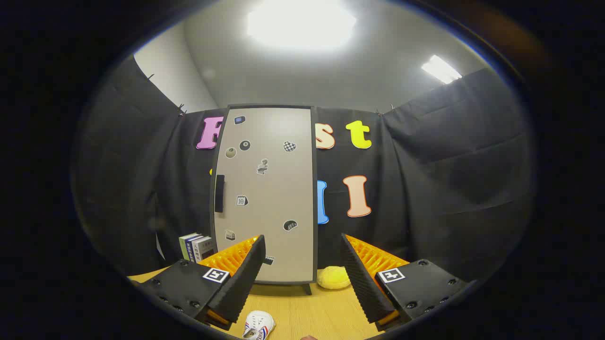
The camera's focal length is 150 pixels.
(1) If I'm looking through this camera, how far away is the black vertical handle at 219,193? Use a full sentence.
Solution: The range from the camera to the black vertical handle at 219,193 is 0.462 m.
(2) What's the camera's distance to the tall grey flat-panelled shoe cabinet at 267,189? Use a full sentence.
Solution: The tall grey flat-panelled shoe cabinet at 267,189 sits 0.509 m from the camera.
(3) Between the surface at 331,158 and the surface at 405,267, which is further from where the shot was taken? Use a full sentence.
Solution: Of the surface at 405,267 and the surface at 331,158, the one farther from the camera is the surface at 331,158.
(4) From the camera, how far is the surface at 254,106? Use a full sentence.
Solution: From the lens, the surface at 254,106 is about 0.577 m away.
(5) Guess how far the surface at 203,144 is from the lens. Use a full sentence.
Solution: The picture puts the surface at 203,144 at a depth of 0.954 m.
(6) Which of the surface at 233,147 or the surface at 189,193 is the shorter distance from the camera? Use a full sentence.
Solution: Looking at the surface at 233,147 and the surface at 189,193, what sits nearer the lens is the surface at 233,147.
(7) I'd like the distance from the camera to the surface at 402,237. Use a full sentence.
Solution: Seen from the camera, the surface at 402,237 lies at a depth of 0.809 m.
